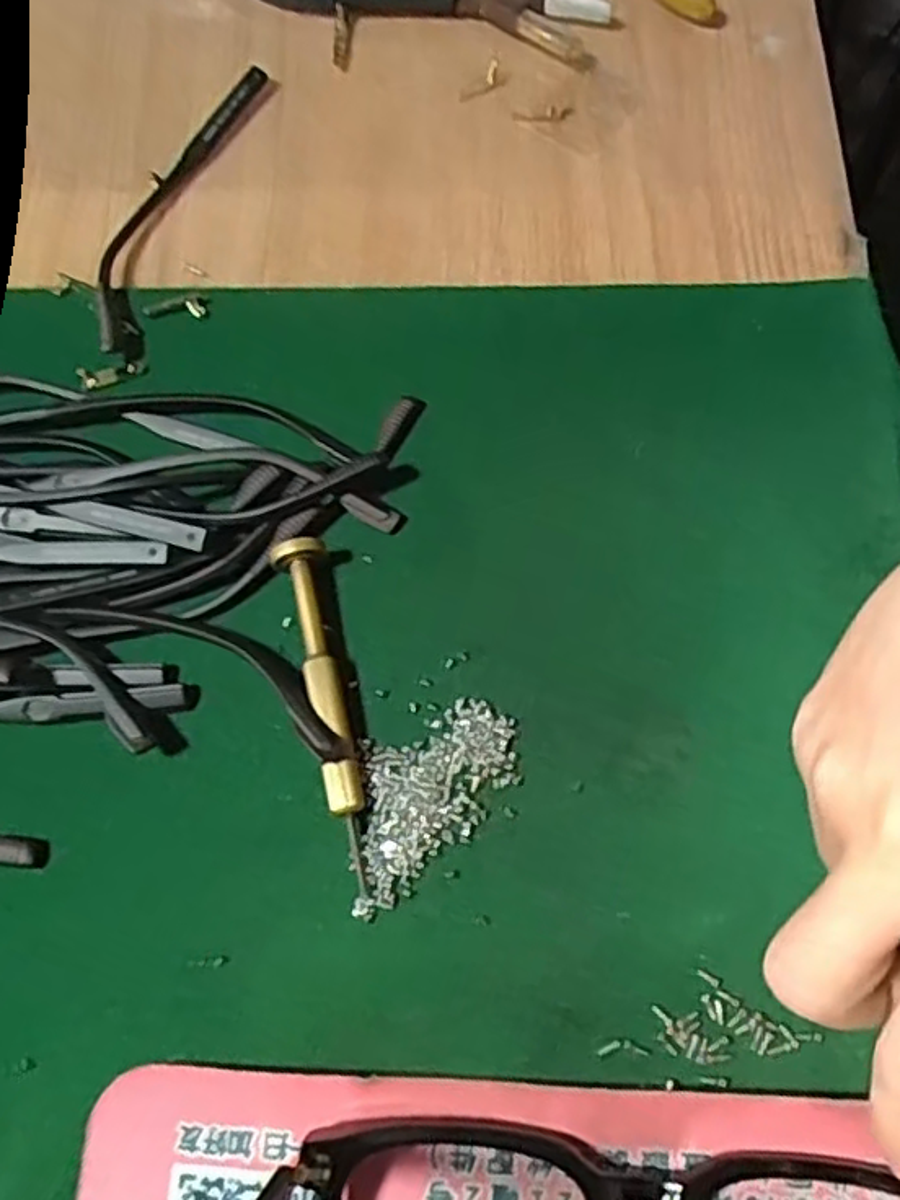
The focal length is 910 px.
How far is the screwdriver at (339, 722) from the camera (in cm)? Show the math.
Edge pixels: (299, 537), (360, 898)
Actual size parallel to the image plane ~ 9.6 cm
Size in pixels = sqrt((360 - 299)**2 + (898 - 537)**2) = 366 px
Depth = focal length * actual size / size in pixels = 910 * 9.6 / 366 = 23.9 cm
